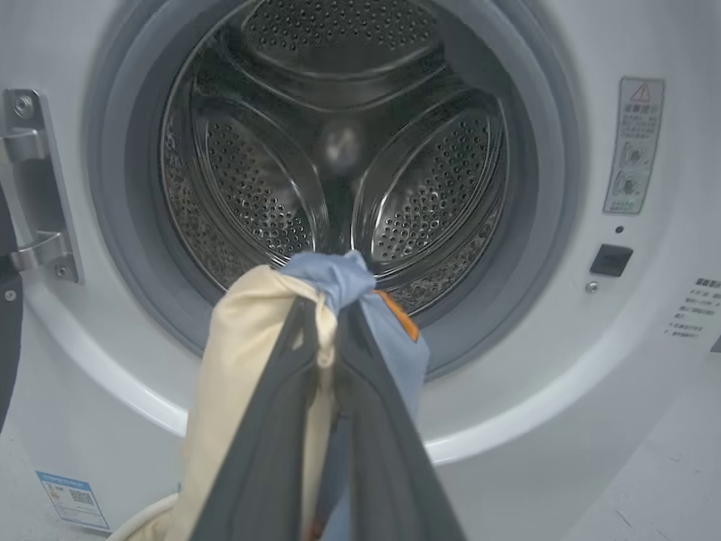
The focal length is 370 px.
> Along the viewing direction, how far away is the spot at column 119, row 424? Reply in plain English.
About 338 mm from the camera.
> Estimate the distance between the camera and the spot at column 100, row 168. Reply in plain English.
Somewhere near 238 mm.
> The spot at column 100, row 168 from the spot at column 248, row 231, distance? Reply in plain English.
Around 422 mm.
> Which is closer: the spot at column 435, row 377, the spot at column 268, row 168? Reply in plain English.
Pretty sure it's the spot at column 435, row 377.
> how far the spot at column 268, row 168 from the spot at column 435, row 377
Reply in plain English.
I get 444 mm.
> closer to camera: the spot at column 154, row 176 or the spot at column 503, row 60? Reply in plain English.
Closer: the spot at column 503, row 60
> Kindly provide the distance between the spot at column 119, row 424 and the spot at column 503, row 60. Reply in plain English.
The distance is about 435 mm.
> Distance of the spot at column 248, row 231 from camera < 400 mm? Reply YES or NO.
NO
